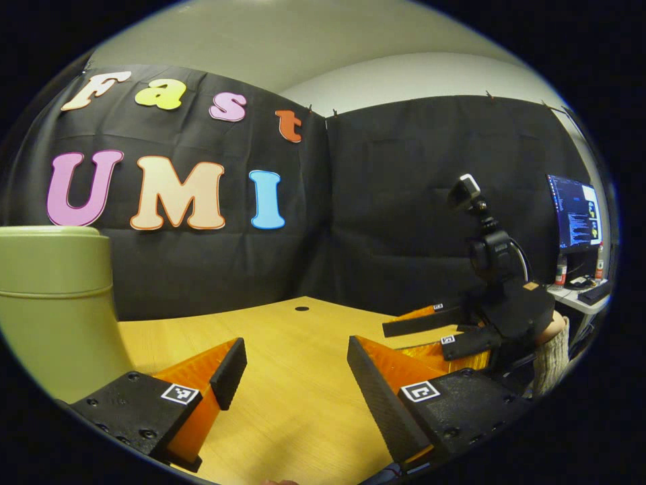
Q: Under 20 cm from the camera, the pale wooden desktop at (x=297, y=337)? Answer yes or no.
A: no
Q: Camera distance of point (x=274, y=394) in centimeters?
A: Its depth is about 24 cm.
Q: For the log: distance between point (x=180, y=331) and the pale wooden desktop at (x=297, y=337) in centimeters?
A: Somewhere around 33 cm.
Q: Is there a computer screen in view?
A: Yes, on the right.
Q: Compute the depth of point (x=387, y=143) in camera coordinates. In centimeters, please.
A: 98 cm.
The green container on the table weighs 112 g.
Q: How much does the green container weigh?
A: The green container weighs 112 g.
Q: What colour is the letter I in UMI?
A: Light blue.
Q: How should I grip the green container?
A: Open the jaws wide and close them gently around its sides, keeping it upright.
